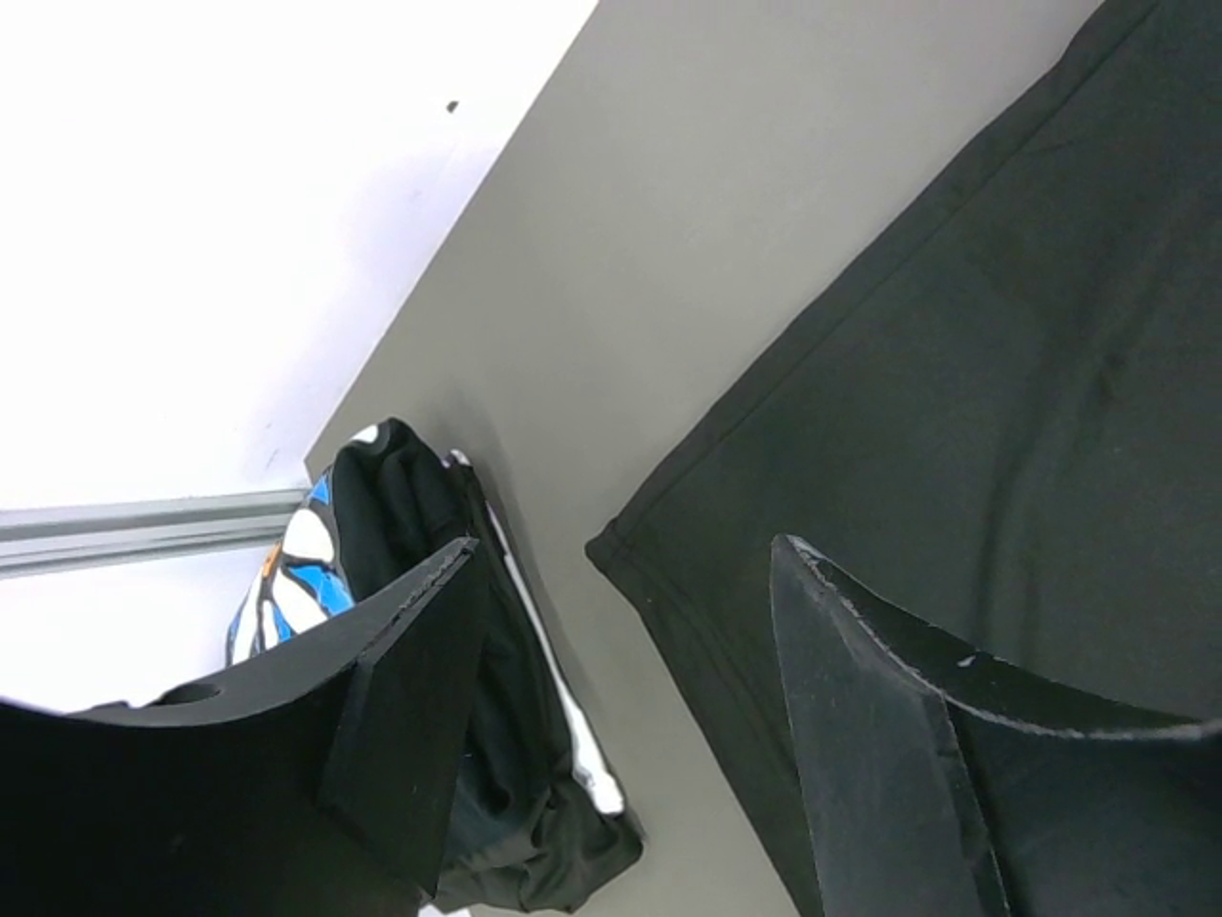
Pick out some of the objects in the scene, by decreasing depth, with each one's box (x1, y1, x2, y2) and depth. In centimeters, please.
1. colorful patterned fabric: [227, 470, 355, 665], 36.6 cm
2. black folded cloth: [229, 418, 642, 911], 31.6 cm
3. black folded cloth: [588, 0, 1222, 915], 22.4 cm

